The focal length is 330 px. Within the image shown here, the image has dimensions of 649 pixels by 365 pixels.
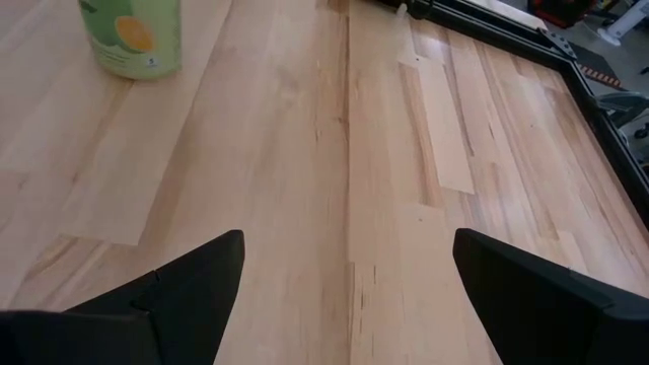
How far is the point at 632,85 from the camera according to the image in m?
2.94

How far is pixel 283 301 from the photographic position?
0.21m

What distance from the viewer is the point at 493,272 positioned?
8.5 cm

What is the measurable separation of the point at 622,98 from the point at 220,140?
22.70 inches

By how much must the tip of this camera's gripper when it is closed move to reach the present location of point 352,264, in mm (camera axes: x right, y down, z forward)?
(11, 39, 130)

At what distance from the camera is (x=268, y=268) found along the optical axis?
0.22 m

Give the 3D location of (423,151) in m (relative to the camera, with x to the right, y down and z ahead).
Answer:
(0.102, -0.034, 0.331)

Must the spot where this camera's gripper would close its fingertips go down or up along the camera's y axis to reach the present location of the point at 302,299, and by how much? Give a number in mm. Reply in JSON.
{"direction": "down", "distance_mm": 56}

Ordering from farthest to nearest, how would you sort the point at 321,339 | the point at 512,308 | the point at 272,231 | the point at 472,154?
the point at 472,154
the point at 272,231
the point at 321,339
the point at 512,308

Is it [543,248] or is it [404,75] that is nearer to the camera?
[543,248]

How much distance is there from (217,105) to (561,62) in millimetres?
569

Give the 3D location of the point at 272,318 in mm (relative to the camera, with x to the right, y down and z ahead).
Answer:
(-31, 83, 202)

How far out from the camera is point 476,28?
502 mm

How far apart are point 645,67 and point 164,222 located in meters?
4.77

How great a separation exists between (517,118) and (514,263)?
0.42 meters

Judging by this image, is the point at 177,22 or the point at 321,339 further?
the point at 177,22

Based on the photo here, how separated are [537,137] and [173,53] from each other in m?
0.43

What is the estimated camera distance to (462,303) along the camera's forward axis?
25.3cm

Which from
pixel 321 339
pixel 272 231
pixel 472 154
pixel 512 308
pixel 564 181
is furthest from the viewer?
pixel 564 181

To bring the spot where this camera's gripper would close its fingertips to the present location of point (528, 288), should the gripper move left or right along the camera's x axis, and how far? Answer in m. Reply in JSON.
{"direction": "right", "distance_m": 0.036}

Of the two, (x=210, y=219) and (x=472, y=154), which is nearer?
(x=210, y=219)

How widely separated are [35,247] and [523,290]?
231 millimetres

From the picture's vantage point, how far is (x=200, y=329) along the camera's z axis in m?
0.08

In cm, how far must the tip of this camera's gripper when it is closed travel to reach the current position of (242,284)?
12.3

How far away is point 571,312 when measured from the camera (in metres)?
0.06

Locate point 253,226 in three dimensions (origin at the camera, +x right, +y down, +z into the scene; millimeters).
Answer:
(-48, 29, 229)

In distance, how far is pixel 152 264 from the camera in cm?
19.5
